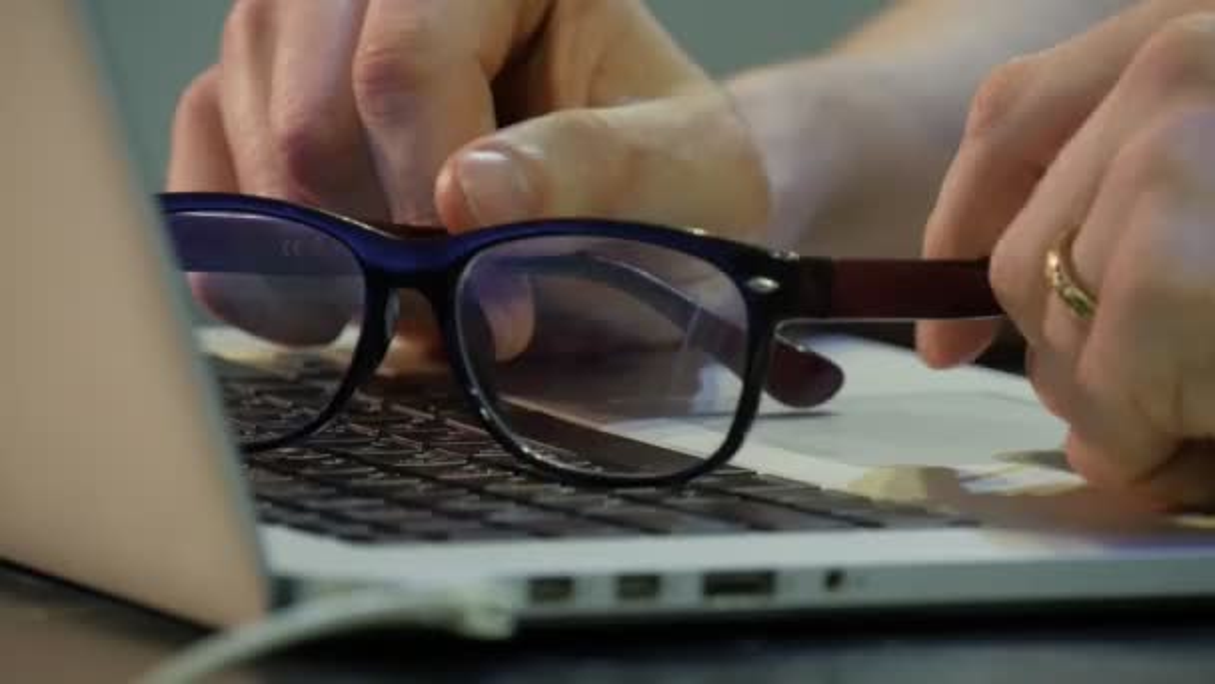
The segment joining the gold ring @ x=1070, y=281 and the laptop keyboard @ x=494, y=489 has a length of 4 inches.
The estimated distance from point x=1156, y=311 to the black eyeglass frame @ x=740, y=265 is 3 inches.
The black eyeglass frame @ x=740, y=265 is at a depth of 19 inches.
